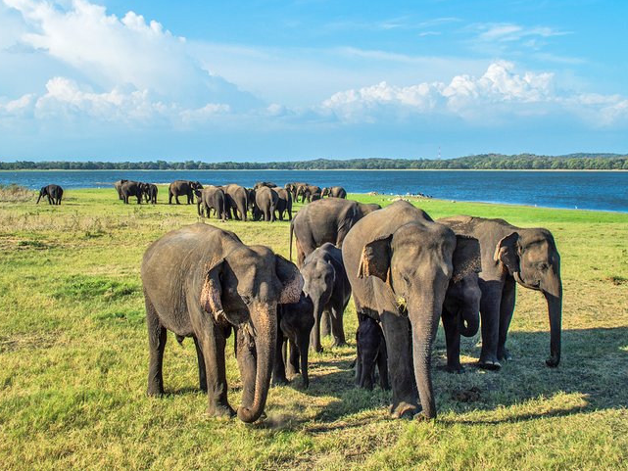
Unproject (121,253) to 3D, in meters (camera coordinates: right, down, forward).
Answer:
(-6.60, 0.61, 20.68)

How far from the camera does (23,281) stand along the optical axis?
594 inches

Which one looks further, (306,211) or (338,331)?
(306,211)

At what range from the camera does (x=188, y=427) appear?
695 cm

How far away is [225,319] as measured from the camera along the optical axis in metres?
6.81

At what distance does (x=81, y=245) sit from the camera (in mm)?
22496

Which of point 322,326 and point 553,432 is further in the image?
point 322,326

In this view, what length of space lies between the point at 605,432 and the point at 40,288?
12471 mm

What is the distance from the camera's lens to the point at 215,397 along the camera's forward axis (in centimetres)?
716

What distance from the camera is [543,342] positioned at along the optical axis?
424 inches

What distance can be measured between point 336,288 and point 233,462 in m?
4.16

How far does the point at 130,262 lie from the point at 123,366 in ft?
33.1

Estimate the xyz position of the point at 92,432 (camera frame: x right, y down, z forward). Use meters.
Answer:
(-2.49, 2.22, 6.77)

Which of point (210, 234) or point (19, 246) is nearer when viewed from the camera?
point (210, 234)

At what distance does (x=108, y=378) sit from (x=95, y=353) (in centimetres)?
131

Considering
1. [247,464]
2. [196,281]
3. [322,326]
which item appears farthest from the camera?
[322,326]

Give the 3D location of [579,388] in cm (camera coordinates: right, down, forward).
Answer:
(375, 216, 833)

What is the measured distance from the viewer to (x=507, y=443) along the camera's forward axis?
6440 mm

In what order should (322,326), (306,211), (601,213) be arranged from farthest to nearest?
(601,213) > (306,211) > (322,326)

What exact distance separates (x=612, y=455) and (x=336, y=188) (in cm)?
4471

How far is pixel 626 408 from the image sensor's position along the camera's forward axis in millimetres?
7527

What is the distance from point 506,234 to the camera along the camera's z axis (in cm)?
1003

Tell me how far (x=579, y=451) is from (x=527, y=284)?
3914mm
